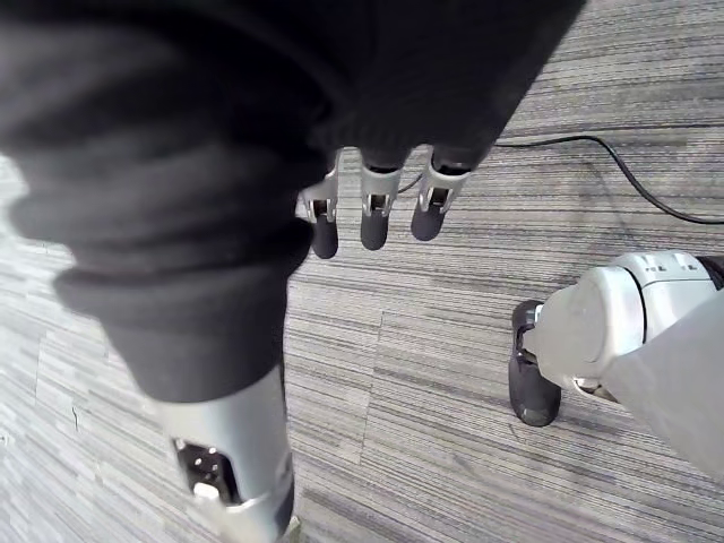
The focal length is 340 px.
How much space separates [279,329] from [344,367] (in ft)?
2.032

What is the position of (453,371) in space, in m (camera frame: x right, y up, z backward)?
(0.167, -0.147, -0.572)

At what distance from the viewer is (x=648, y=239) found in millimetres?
463

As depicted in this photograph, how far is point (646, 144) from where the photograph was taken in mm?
467

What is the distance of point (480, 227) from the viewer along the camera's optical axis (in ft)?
1.861

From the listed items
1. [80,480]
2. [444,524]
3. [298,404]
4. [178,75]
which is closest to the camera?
[178,75]

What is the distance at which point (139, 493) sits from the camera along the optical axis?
3.135 feet

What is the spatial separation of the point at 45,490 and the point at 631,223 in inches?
75.89

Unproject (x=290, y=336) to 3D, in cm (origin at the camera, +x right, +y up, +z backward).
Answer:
(-13.6, -11.3, -73.3)

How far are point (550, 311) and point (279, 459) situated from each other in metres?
0.317

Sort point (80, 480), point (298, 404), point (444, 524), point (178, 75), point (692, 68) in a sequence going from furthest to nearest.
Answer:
1. point (80, 480)
2. point (298, 404)
3. point (444, 524)
4. point (692, 68)
5. point (178, 75)

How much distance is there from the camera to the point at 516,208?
543 mm

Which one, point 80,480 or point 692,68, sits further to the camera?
point 80,480

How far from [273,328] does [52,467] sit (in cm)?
172.8

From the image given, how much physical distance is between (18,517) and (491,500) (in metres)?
1.935

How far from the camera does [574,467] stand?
0.488m

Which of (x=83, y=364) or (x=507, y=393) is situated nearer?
(x=507, y=393)

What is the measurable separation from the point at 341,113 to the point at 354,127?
0.033ft

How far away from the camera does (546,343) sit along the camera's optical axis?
32.3 cm

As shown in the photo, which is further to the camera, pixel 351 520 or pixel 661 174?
pixel 351 520

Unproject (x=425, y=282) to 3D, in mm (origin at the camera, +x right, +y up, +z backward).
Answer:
(128, 3, -603)

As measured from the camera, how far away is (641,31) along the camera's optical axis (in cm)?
47.3

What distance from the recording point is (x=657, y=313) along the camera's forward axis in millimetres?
195
